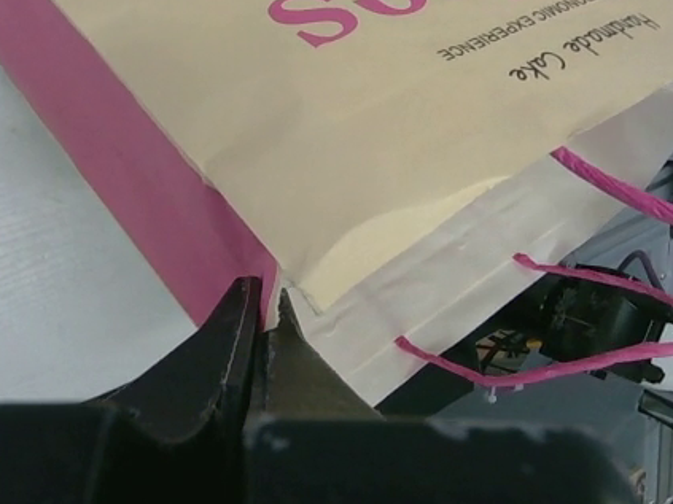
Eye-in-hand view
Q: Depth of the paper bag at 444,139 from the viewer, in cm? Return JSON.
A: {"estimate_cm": 13.6}
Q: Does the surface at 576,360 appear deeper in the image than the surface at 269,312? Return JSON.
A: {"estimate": true}
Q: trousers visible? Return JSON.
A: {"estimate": false}
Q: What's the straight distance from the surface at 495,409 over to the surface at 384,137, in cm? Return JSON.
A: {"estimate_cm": 56.0}
